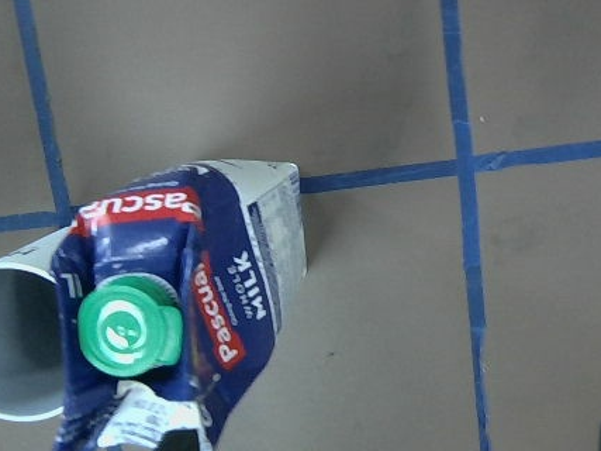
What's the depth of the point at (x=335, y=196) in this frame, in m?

That's 0.395 metres.

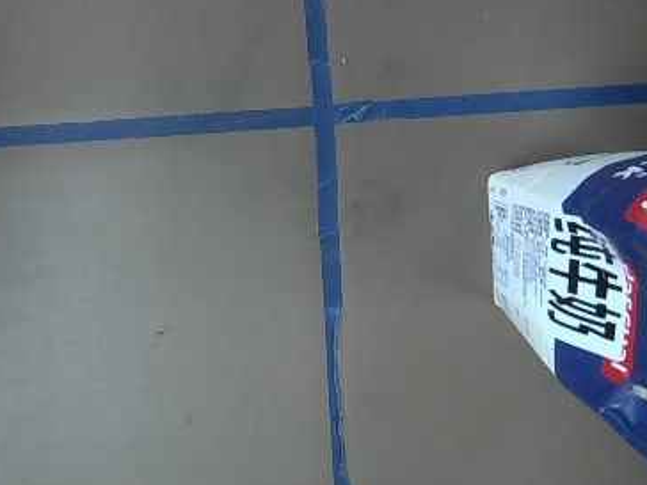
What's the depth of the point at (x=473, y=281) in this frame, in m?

That's 0.441 metres.

